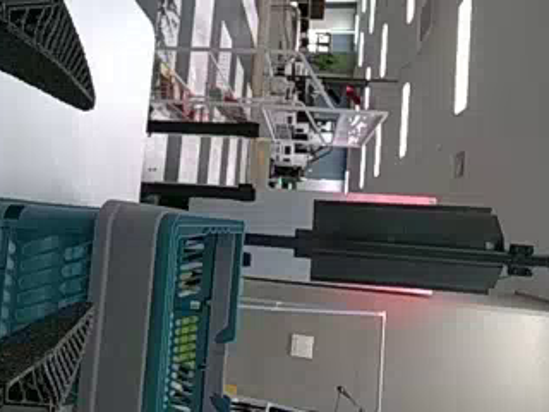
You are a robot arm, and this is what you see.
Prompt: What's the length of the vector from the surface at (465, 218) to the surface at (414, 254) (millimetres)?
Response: Best guess: 278 mm.

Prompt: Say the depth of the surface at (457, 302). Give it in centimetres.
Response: Approximately 217 cm.

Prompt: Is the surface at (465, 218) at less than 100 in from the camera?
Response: yes

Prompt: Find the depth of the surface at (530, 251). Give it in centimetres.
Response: It's about 139 cm away.

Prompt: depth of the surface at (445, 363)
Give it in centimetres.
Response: Close to 212 cm.

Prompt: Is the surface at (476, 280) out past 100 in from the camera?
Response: no

